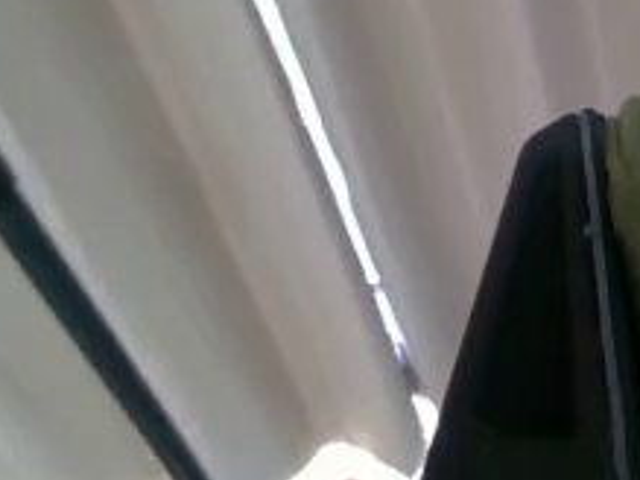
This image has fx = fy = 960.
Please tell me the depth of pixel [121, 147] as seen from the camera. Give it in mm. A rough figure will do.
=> approximately 836 millimetres
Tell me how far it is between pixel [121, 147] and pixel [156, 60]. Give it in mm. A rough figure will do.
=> approximately 87 millimetres
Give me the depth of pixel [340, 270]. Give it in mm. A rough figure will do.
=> approximately 954 millimetres
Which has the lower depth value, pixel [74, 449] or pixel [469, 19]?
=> pixel [469, 19]
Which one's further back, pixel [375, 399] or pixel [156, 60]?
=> pixel [375, 399]
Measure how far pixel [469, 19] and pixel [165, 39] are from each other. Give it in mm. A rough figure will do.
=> approximately 239 millimetres
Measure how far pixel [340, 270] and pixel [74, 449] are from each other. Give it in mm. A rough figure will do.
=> approximately 359 millimetres
